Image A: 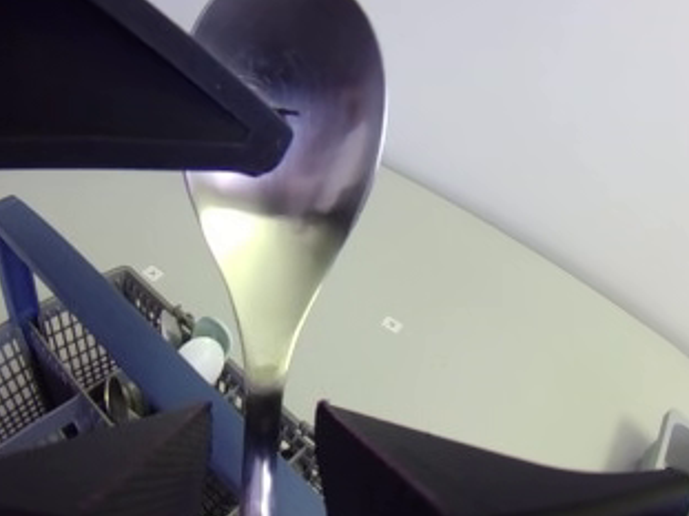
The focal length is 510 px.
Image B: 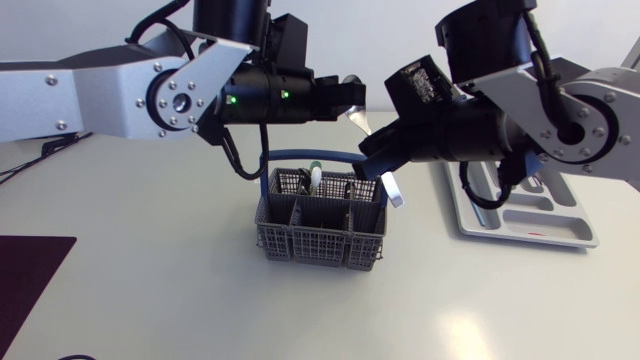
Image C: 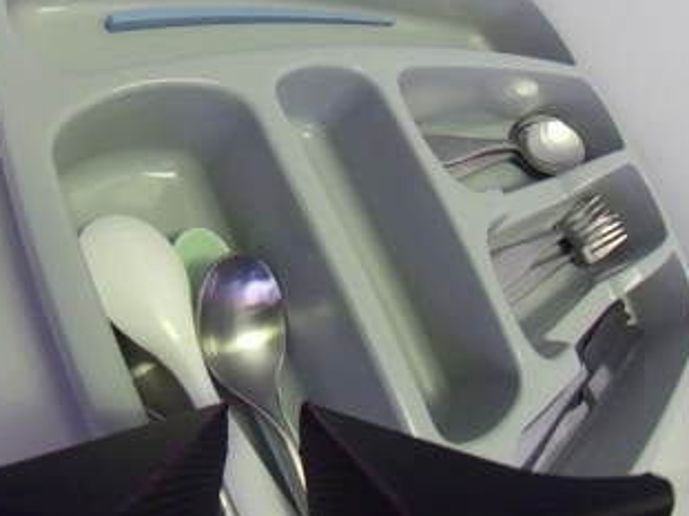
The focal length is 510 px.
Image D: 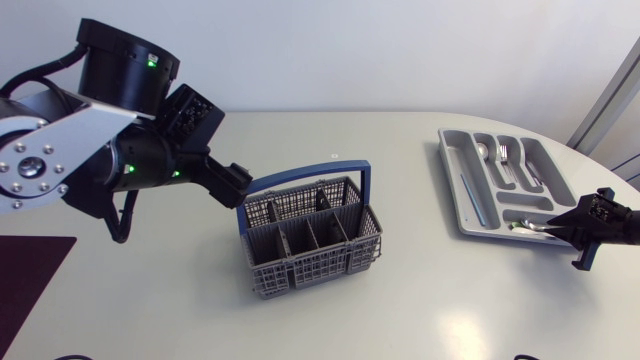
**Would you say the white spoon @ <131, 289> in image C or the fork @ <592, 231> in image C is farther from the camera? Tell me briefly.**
Probably the fork.

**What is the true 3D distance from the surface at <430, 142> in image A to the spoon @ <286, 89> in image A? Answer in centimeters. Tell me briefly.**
About 61.8 centimeters apart.

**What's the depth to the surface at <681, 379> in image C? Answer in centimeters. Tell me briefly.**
Estimated at 23.0 centimeters.

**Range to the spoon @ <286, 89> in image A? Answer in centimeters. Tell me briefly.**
Somewhere near 9.0 centimeters.

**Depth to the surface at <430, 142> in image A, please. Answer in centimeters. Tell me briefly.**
Estimated at 68.0 centimeters.

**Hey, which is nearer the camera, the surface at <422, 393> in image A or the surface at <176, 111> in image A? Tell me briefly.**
The surface at <176, 111> in image A is in front.

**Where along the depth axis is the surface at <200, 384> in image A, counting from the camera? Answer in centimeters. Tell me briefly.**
Around 14.2 centimeters.

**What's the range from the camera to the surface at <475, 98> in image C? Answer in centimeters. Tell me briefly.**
It's 25.4 centimeters away.

